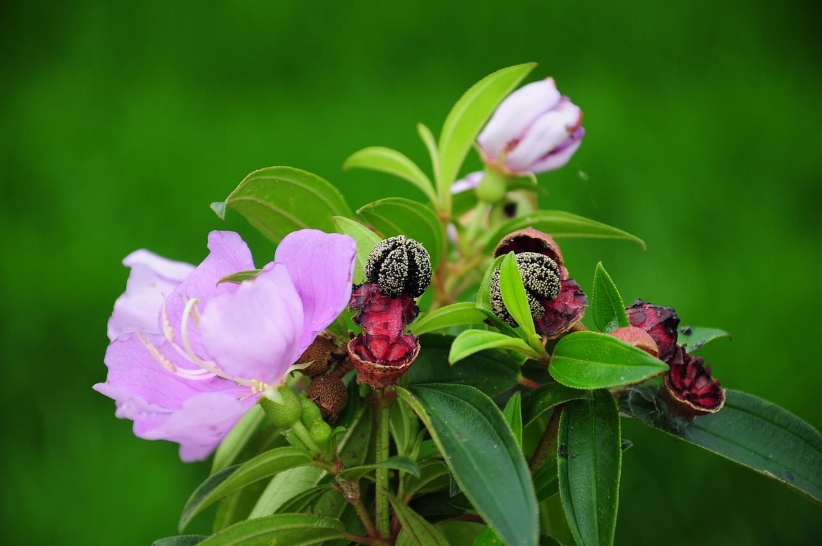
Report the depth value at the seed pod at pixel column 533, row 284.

It's about 20.4 centimeters away.

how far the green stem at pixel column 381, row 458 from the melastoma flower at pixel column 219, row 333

It's about 4.4 centimeters.

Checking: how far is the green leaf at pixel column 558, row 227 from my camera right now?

It's about 26.2 centimeters away.

